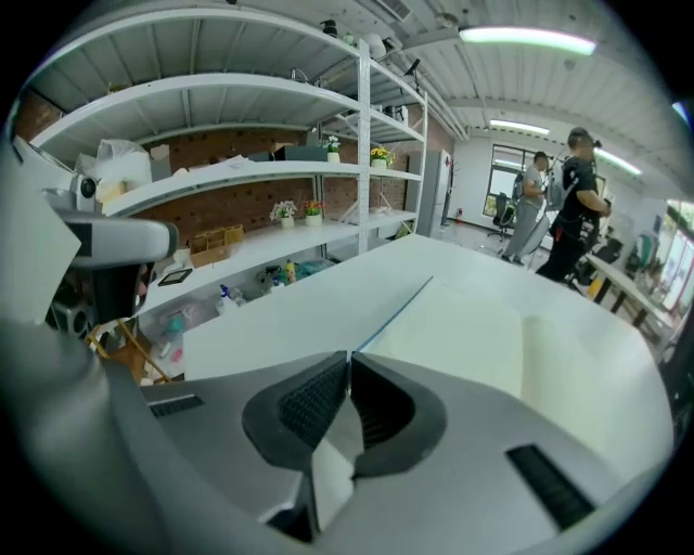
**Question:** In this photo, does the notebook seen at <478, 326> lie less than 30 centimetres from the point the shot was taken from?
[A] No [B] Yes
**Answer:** B

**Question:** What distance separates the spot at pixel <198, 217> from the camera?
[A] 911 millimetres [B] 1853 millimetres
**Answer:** A

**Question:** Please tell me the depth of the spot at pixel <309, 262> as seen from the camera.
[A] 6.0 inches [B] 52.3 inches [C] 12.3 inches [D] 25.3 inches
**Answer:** B

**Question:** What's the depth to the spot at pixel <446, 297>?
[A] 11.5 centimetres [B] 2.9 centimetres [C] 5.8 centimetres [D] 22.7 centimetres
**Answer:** D

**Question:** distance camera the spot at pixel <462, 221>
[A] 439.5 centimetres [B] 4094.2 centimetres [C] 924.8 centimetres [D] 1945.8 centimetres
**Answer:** A

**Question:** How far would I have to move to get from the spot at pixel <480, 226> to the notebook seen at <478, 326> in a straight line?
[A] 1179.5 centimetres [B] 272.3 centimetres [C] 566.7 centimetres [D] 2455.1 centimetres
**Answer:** C

